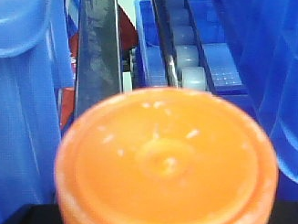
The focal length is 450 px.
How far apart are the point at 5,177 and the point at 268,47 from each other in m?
0.211

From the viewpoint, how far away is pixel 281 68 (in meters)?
0.310

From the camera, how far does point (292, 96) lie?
29.9cm

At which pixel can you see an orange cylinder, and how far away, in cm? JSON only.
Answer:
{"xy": [166, 169], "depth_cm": 8.5}

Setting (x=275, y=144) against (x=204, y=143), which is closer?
(x=204, y=143)

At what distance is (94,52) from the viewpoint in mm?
379

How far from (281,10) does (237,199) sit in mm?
249

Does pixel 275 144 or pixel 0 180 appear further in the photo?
pixel 275 144

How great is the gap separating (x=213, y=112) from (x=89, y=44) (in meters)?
0.303

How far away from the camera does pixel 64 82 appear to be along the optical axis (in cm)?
32.8

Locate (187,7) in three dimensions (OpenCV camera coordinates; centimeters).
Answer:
(4.3, -11.8, 51.3)

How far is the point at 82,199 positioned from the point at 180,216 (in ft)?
0.058

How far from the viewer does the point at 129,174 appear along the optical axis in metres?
0.084

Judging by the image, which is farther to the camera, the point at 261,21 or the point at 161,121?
the point at 261,21

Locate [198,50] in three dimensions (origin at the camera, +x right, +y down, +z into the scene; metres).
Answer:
(0.049, -0.061, 0.452)

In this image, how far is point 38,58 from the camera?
0.193m

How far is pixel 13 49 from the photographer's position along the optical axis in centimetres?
17.2

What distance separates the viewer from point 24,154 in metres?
0.219
